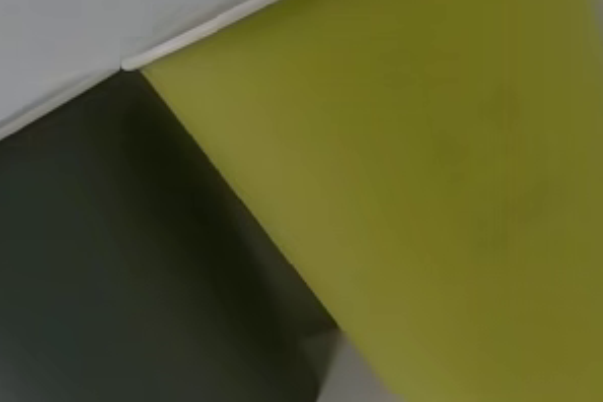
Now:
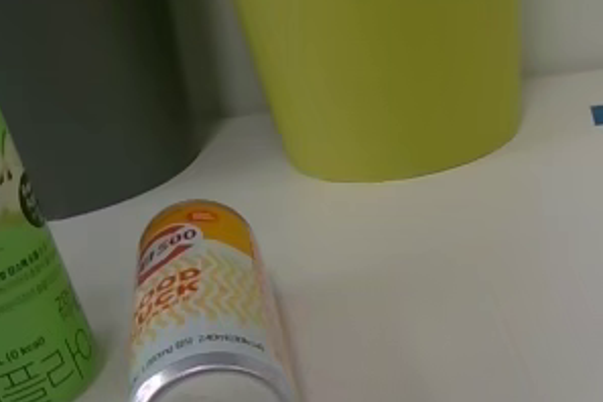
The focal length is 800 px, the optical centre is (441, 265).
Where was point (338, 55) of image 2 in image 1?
[425, 333]
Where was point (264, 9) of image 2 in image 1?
[329, 293]
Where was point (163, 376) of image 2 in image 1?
out of view
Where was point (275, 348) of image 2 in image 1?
out of view
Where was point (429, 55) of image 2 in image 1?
[538, 307]
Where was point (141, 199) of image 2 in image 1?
out of view
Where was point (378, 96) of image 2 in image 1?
[487, 366]
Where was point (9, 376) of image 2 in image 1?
out of view
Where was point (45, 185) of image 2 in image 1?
out of view
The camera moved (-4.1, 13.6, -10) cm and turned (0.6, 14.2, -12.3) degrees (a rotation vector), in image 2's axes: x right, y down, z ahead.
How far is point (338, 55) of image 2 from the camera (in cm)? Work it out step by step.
Same point in image 1: (425, 333)
Lens distortion: small
With the camera's turn undone = (425, 333) rotated by (-0.6, -14.2, 12.3) degrees = (207, 317)
Parallax in y = 317 - 55 = 262 px
Pixels from centre = 317 - 265 = 52 px
Depth = (focal length × move down - pixels from centre × move ahead) / parallax = (800 × 13.6 - 52 × (-10)) / 262 = (10880 - (-520)) / 262 = 11400 / 262 = 43.5 cm
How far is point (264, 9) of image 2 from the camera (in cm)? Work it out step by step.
Same point in image 1: (329, 293)
Lens distortion: small
With the camera's turn undone = (329, 293) rotated by (-0.6, -14.2, 12.3) degrees = (112, 255)
Parallax in y = 255 - 9 = 246 px
Pixels from centre = 255 - 265 = -10 px
Depth = (focal length × move down - pixels from centre × move ahead) / parallax = (800 × 13.6 - (-10) × (-10)) / 246 = (10880 - 100) / 246 = 10780 / 246 = 43.8 cm
